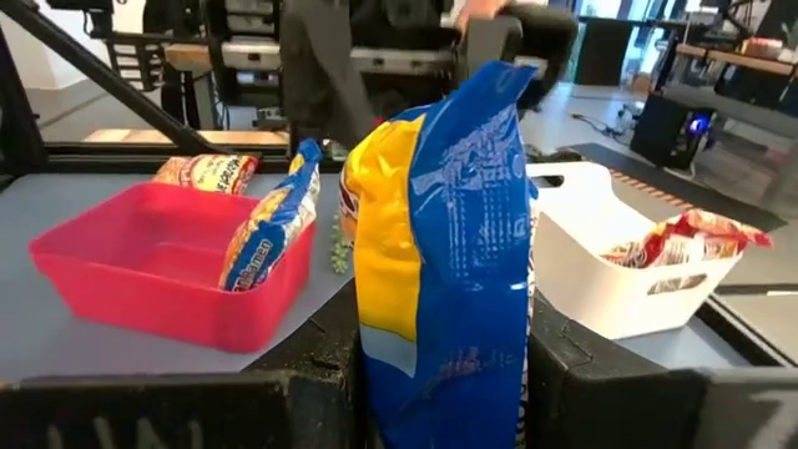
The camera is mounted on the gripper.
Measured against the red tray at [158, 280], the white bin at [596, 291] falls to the right in the image.
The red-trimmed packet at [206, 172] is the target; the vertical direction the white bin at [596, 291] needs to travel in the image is up.
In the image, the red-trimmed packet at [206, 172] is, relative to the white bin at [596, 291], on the left.
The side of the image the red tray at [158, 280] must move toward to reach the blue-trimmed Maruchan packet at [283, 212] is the right.
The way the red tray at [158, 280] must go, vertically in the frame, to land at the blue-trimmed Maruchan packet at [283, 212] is up.
